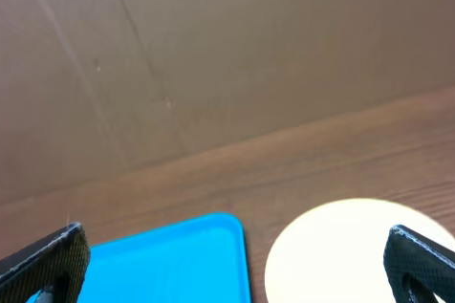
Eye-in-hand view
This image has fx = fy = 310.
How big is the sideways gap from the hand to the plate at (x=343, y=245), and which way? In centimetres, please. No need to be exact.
Probably 12 centimetres to the right.
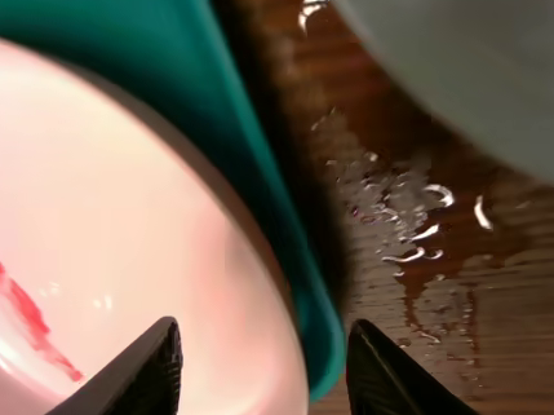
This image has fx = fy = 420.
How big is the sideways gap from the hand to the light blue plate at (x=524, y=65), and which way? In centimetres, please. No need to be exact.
Probably 6 centimetres to the right.
